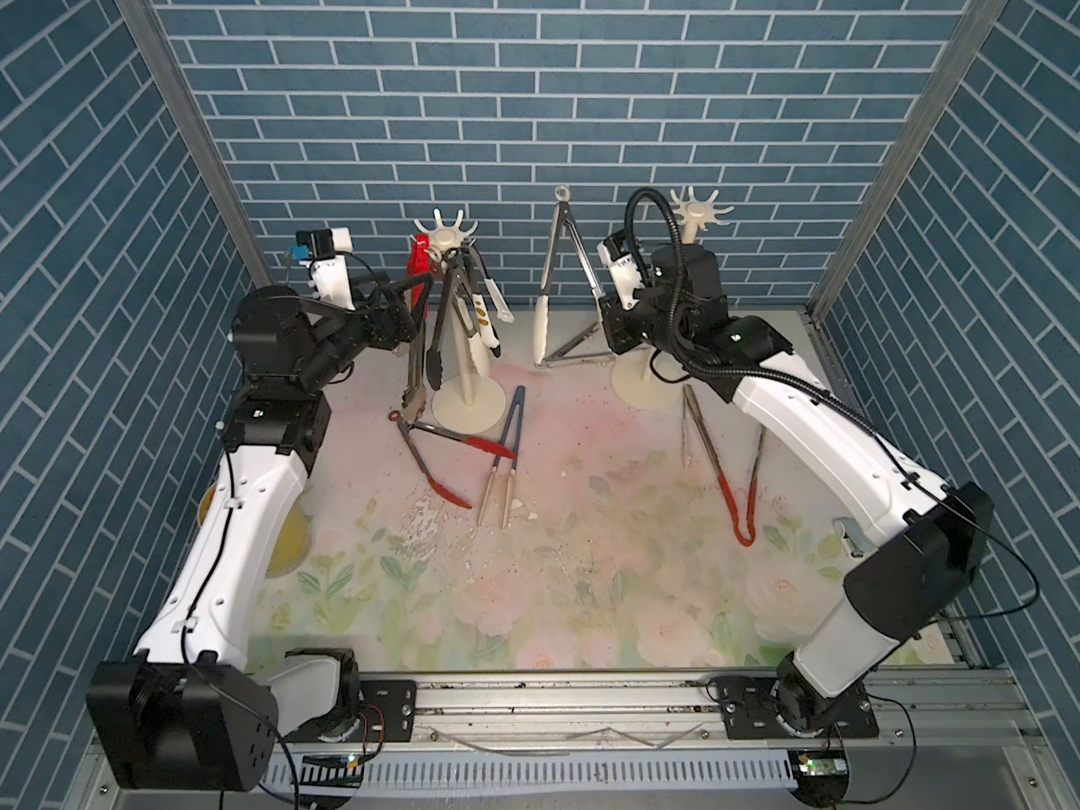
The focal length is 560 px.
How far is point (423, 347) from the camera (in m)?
0.83
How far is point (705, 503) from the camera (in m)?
0.95
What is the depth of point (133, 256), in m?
0.80
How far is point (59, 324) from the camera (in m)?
0.68
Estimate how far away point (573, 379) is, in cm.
111.8
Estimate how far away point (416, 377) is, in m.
0.84
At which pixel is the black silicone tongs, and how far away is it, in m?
(460, 267), 0.758 m
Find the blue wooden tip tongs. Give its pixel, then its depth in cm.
(520, 391), 108.4 cm
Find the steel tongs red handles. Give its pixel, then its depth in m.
(748, 538), 0.905 m
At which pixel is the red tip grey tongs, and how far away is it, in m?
(490, 447), 1.004 m
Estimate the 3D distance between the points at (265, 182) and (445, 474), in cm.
62.2
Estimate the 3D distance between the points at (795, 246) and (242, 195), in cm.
108.2
